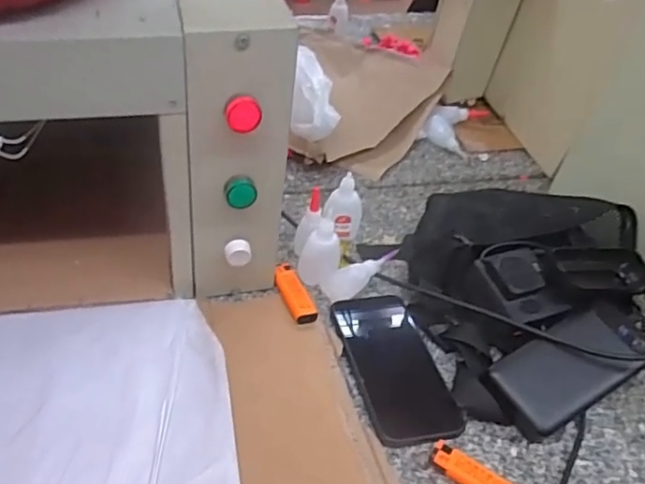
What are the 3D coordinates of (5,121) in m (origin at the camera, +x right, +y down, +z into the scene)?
(-0.240, -0.091, 0.396)

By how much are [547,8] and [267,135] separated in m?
0.539

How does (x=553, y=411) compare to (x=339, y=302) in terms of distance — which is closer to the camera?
(x=553, y=411)

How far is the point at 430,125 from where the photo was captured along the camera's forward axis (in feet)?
2.839

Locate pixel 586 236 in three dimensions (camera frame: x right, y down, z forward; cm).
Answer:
(27.9, -0.2, 66.4)

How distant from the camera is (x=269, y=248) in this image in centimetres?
56.1

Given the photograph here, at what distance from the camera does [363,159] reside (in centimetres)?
79.5

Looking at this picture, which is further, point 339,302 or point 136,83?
point 339,302

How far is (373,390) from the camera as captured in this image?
1.709 feet

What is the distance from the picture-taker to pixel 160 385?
47.2 cm

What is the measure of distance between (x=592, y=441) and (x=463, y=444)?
0.114 metres

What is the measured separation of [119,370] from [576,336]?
0.424 metres

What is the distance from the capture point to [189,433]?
43.8 centimetres

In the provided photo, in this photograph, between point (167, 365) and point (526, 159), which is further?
point (526, 159)

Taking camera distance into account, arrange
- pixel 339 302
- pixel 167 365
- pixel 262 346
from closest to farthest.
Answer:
pixel 167 365 → pixel 262 346 → pixel 339 302

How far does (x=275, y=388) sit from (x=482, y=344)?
207mm

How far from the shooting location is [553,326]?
0.570 meters

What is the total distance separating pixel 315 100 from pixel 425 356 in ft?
1.149

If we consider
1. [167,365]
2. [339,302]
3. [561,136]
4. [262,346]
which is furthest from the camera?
[561,136]

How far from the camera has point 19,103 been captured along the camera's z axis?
0.397m

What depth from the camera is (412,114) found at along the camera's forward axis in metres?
0.848

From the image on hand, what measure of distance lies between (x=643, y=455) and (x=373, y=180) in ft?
1.410

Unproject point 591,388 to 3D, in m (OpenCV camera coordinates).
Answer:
(0.231, 0.132, 0.529)
